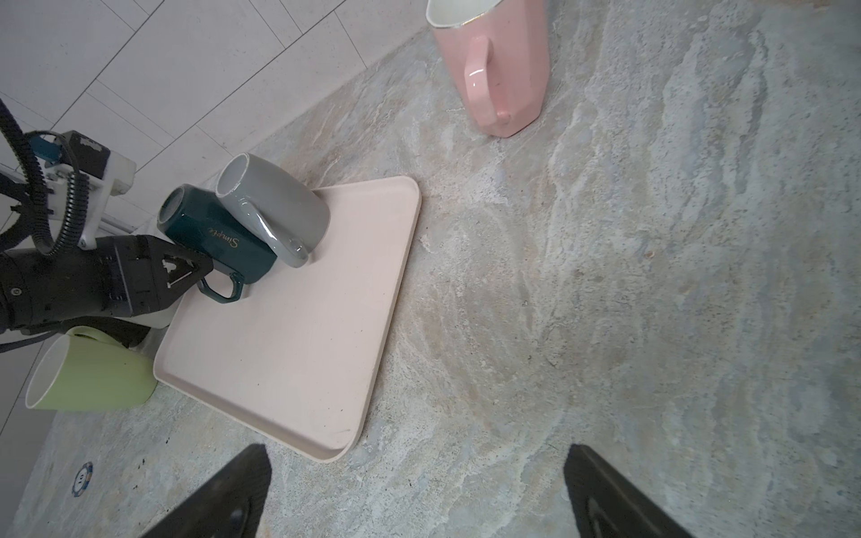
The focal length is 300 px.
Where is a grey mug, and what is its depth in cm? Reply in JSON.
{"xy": [264, 197], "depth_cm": 30.8}
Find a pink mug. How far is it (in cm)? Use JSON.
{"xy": [491, 34], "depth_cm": 20.7}
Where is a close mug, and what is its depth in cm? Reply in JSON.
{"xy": [195, 221], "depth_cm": 32.4}
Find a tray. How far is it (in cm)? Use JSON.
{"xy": [276, 357], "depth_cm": 33.6}
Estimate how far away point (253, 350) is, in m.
0.359
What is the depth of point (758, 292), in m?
0.172
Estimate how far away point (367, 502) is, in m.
0.233
